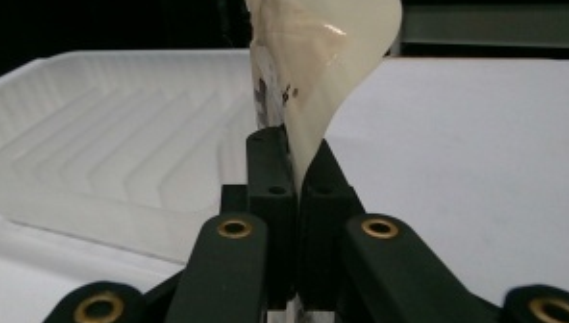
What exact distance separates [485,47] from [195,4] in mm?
1230

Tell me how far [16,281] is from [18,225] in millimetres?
64

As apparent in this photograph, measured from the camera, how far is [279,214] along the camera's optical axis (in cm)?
8.0

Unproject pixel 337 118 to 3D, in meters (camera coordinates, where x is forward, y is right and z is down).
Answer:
(0.403, 0.049, -0.041)

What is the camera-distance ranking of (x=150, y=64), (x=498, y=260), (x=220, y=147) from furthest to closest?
(x=150, y=64)
(x=498, y=260)
(x=220, y=147)

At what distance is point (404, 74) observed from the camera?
472 mm

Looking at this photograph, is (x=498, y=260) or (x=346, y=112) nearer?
(x=498, y=260)

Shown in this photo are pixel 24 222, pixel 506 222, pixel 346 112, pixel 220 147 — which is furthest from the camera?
pixel 346 112

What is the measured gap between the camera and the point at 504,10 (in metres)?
1.673

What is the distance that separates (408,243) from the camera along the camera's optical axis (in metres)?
0.069

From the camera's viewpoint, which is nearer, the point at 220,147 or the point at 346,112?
the point at 220,147

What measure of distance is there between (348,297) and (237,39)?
81.61 inches

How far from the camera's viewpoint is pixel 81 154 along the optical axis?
275 mm

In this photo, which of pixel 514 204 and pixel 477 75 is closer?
pixel 514 204

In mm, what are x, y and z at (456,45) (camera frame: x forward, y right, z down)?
(1824, 724, -495)

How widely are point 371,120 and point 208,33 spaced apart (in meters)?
1.574

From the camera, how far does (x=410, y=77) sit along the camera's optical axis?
0.461m

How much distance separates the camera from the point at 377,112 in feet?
1.325

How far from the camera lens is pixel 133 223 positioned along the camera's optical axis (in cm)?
25.1

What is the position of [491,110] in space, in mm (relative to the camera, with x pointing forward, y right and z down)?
(387, 182, -46)

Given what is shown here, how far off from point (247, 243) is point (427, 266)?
0.090 ft

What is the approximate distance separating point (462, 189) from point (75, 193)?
0.846 ft

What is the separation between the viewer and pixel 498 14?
168.6 cm
